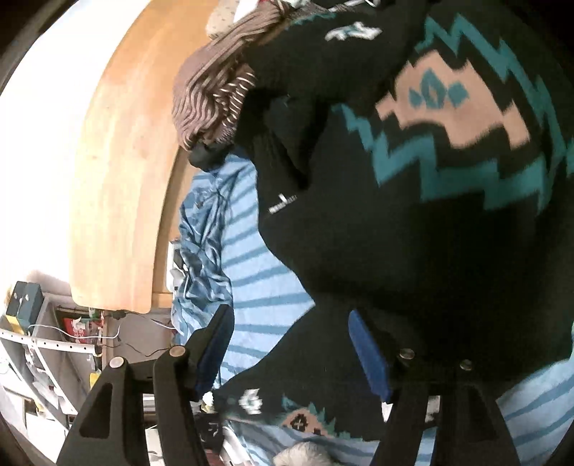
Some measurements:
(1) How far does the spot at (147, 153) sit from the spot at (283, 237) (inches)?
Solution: 20.3
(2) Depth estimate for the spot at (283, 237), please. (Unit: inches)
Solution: 9.4
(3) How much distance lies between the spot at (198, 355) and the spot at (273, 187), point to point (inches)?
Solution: 8.6
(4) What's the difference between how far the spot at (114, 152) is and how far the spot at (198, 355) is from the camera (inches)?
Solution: 13.9
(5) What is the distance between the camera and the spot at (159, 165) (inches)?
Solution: 20.3
